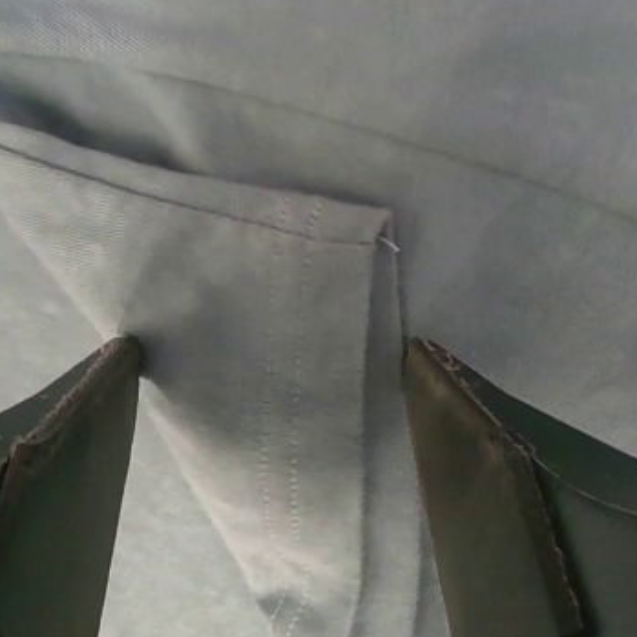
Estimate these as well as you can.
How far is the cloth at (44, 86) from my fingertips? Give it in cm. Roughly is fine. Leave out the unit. 8
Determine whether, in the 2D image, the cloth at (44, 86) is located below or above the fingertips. above
